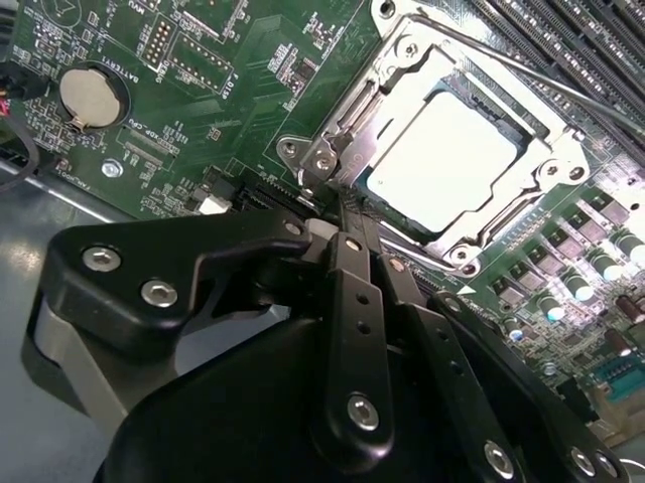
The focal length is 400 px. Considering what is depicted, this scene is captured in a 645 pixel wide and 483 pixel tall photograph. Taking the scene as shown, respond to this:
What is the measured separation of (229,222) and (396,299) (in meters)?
0.047

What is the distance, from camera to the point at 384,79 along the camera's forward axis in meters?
0.130

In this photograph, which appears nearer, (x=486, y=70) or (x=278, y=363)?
(x=278, y=363)

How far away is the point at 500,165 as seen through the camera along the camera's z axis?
14.3 centimetres

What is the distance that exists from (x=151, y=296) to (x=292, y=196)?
95 millimetres

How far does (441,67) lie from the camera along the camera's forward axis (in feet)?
0.415

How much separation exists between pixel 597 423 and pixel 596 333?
0.144 ft

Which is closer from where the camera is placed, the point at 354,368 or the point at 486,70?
the point at 354,368

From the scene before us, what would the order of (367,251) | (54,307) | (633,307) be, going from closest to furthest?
(54,307)
(367,251)
(633,307)

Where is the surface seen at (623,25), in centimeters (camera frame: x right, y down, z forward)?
(9.4, -6.6, 12.2)

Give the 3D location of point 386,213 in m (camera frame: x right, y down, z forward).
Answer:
(0.026, -0.010, 0.160)

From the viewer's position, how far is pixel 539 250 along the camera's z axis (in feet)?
0.551

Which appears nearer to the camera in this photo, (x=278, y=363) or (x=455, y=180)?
(x=278, y=363)

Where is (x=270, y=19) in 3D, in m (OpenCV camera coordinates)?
(-0.016, -0.070, 0.126)

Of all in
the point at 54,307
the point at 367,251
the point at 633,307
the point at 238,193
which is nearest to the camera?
the point at 54,307

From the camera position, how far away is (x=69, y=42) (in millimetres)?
131

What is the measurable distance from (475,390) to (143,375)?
0.062 meters

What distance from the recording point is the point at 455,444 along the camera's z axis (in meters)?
0.066

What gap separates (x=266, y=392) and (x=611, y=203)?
5.89 inches

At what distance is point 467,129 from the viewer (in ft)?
0.444

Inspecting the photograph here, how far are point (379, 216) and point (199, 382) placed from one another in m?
0.109

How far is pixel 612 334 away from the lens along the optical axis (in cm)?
19.2

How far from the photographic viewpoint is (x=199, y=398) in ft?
0.199
